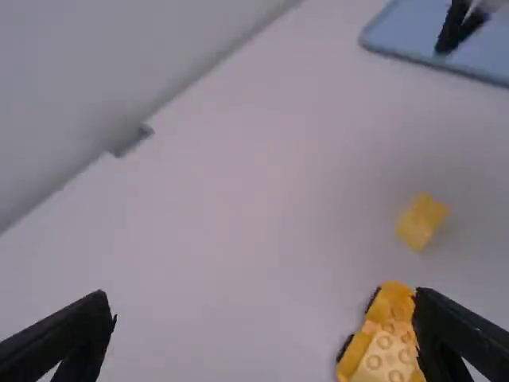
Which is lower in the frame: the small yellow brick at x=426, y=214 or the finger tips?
In the frame, the finger tips appear lower than the small yellow brick at x=426, y=214.
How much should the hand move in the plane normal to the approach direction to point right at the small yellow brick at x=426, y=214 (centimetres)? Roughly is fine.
You'd move 16 centimetres to the right and 8 centimetres down.
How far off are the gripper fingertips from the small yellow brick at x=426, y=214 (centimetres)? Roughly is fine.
That's about 26 centimetres.
